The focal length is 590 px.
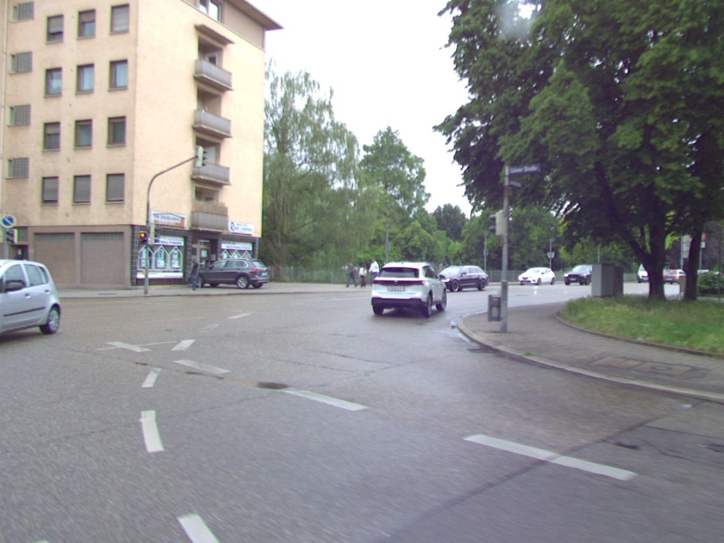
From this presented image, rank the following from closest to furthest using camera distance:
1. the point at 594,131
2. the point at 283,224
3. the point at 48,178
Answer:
1. the point at 594,131
2. the point at 48,178
3. the point at 283,224

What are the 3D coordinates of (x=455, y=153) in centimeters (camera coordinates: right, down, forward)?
(343, -416, 2109)

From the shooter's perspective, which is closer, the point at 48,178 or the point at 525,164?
the point at 525,164

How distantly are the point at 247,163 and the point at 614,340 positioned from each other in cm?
3158

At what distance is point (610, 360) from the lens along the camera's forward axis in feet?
32.1

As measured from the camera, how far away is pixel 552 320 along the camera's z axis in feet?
55.3

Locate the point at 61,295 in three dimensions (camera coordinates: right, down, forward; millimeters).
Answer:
(-6574, 502, 13935)

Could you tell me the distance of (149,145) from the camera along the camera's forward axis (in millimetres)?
32049

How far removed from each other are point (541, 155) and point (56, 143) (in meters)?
27.9

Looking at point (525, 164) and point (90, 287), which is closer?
point (525, 164)

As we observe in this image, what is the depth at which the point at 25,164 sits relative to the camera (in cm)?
3449

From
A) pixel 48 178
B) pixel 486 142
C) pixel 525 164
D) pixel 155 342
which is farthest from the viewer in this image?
pixel 48 178

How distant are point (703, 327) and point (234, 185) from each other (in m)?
31.7

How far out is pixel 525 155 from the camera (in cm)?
1569

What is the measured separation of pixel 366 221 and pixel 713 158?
38.1 m

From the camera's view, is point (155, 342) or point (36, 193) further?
point (36, 193)

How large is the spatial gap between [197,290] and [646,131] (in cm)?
2553

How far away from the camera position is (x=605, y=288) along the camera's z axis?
1958 cm

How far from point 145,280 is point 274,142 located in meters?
29.1

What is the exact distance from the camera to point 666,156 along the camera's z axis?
52.3 ft

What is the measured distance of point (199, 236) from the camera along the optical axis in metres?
35.6

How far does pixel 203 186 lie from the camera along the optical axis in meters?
35.8

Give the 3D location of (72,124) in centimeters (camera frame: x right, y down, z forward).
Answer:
(-1513, -759, 3290)
